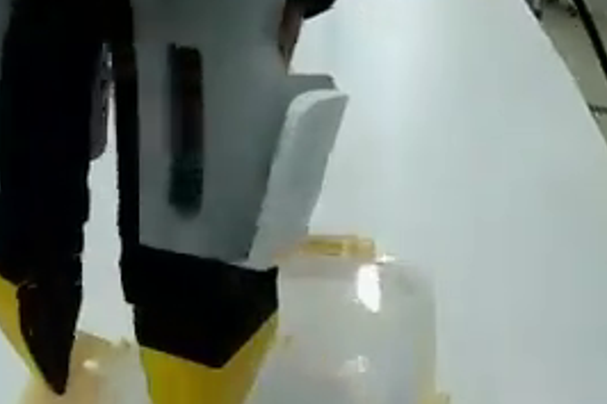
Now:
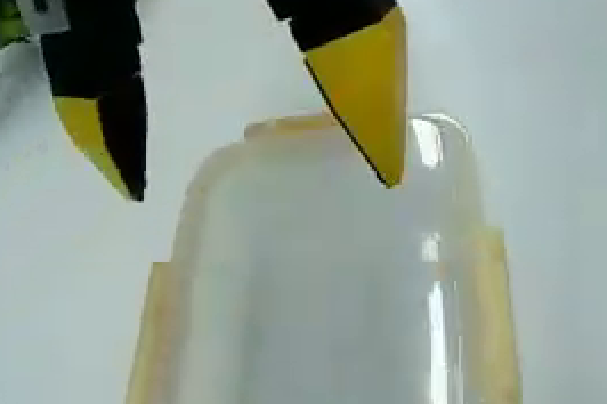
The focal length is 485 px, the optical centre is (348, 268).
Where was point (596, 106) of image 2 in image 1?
[552, 260]
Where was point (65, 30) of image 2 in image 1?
moved
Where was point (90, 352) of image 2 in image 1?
[10, 387]
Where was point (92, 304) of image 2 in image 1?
hidden
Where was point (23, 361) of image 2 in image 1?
out of view
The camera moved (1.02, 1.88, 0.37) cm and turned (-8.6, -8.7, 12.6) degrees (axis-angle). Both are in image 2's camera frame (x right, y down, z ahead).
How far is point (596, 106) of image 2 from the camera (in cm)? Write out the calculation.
In image 1: (552, 260)
Lens distortion: too large to triangulate
Depth ≈ 23.6 cm
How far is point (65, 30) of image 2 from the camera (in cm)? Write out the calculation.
In image 1: it moved, so can't triangulate
Depth ≈ 12.1 cm
